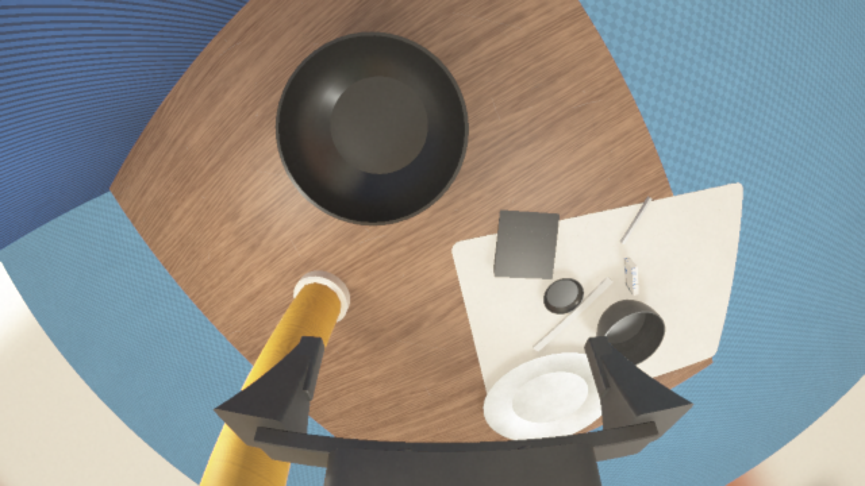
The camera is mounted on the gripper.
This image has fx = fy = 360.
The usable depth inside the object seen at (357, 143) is 6cm.
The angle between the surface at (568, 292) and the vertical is 90 degrees.
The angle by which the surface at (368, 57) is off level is 44 degrees.
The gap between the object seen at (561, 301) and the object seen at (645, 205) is 9cm.
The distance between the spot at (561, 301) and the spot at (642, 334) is 18cm.
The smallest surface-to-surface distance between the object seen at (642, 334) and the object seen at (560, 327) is 3cm.
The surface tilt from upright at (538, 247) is 77 degrees.
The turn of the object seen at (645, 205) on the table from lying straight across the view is 66 degrees.
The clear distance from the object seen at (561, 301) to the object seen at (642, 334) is 5cm.
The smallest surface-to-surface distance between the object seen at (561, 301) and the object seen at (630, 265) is 7cm.
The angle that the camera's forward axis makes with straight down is 24 degrees.
